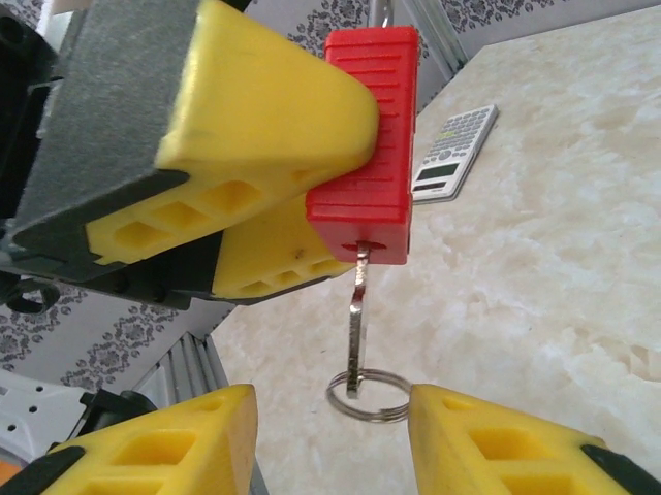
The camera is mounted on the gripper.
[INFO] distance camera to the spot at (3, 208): 9 cm
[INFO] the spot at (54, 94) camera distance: 8 cm
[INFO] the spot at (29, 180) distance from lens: 8 cm
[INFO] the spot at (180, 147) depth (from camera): 7 cm
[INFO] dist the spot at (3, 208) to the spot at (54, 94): 3 cm
